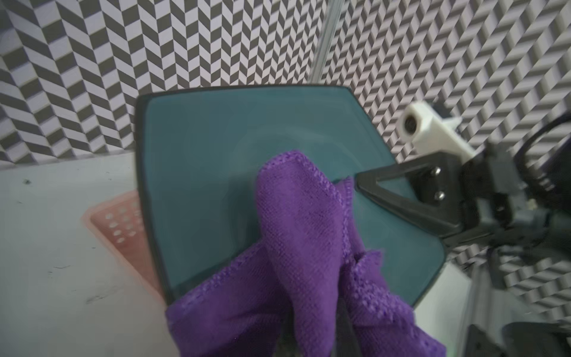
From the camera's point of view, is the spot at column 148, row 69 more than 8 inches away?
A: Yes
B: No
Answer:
A
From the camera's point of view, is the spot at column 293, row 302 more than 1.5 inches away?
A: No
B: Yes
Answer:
B
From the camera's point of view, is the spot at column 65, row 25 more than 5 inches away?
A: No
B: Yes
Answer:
B
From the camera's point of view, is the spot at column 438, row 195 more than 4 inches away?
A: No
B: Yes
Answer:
B
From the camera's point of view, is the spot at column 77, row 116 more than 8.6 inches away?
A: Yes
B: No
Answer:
A
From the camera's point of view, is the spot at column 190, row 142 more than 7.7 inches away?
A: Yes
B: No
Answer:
B
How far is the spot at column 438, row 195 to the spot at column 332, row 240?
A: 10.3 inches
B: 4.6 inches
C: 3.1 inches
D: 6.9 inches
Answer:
B
